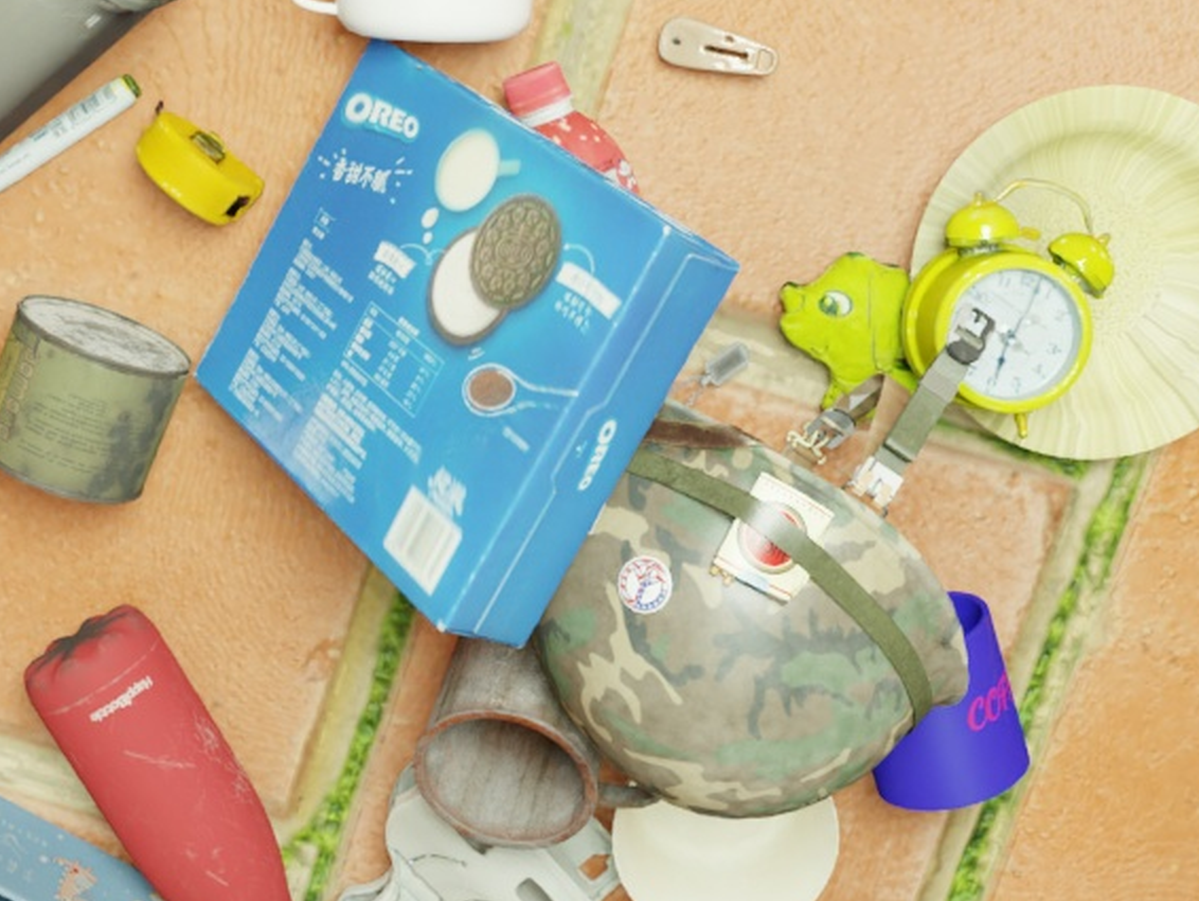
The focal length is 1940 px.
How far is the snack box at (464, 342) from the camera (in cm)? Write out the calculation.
Edges: (560, 146), (341, 531)
Real size ≈ 20.2 cm
Size in pixels = √((560 - 341)² + (531 - 146)²) = 443 px
Depth = focal length · real size / size in pixels = 1940 · 20.2 / 443 = 88.5 cm
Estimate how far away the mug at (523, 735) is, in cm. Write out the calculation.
Edges: (455, 646), (593, 817)
Real size ≈ 10.9 cm
Size in pixels = √((593 - 455)² + (817 - 646)²) = 220 px
Depth = focal length · real size / size in pixels = 1940 · 10.9 / 220 = 96.1 cm
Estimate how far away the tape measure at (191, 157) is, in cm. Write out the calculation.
Edges: (144, 129), (247, 210)
Real size ≈ 6.4 cm
Size in pixels = √((247 - 144)² + (210 - 129)²) = 131 px
Depth = focal length · real size / size in pixels = 1940 · 6.4 / 131 = 94.8 cm
